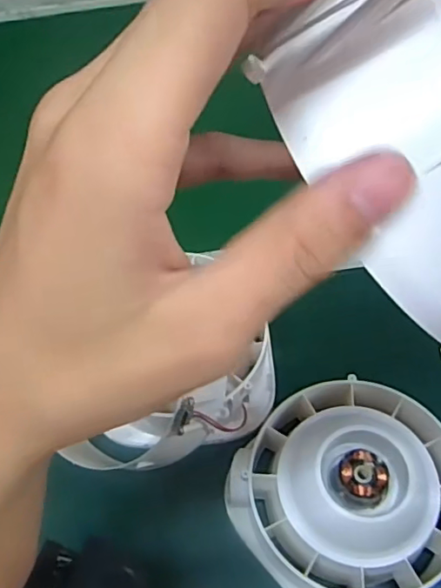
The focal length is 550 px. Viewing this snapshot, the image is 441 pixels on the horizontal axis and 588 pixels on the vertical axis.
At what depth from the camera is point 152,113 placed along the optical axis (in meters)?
0.104

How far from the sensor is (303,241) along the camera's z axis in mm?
122

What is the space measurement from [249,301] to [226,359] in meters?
0.016

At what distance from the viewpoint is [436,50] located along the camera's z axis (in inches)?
4.91

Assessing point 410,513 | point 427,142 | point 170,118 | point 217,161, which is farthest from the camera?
point 410,513

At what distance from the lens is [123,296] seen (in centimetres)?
12.0

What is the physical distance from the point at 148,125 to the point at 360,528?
27.1 cm

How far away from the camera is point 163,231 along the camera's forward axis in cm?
11.9

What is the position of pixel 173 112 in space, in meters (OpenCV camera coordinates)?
(-0.009, -0.034, 0.106)

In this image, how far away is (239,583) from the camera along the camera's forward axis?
1.087 feet

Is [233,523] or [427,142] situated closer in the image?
[427,142]

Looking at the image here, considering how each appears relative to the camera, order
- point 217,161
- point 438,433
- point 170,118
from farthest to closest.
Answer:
point 438,433 → point 217,161 → point 170,118

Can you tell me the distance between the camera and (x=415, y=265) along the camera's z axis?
5.35 inches

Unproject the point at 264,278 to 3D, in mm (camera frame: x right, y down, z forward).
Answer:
(10, -3, 124)

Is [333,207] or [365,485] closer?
[333,207]

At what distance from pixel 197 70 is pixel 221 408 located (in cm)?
26.7

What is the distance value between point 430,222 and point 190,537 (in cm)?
29.0

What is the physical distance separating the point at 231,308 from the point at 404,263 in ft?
0.148

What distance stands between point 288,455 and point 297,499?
2.6cm

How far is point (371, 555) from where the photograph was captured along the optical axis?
29.6 centimetres

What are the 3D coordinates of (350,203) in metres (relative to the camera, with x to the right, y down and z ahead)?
(0.028, -0.020, 0.122)

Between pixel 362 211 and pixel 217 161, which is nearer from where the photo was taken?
pixel 362 211

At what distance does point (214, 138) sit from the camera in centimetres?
17.1
